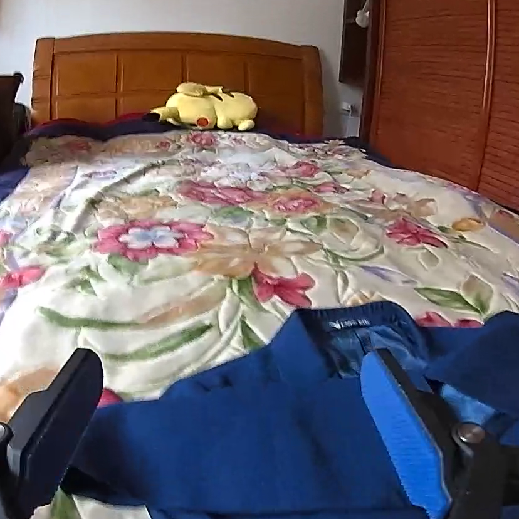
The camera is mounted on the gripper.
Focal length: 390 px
So which is further, the large royal-blue fabric garment or the wooden headboard at (96, 79)?
The wooden headboard.
How long is the yellow plush toy at its longest point?
15.1 inches.
Tell me how far into the scene the yellow plush toy sits, measured from the camera.
60.2 inches.
distance from camera to the cream floral quilted blanket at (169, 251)?
23.9 inches.
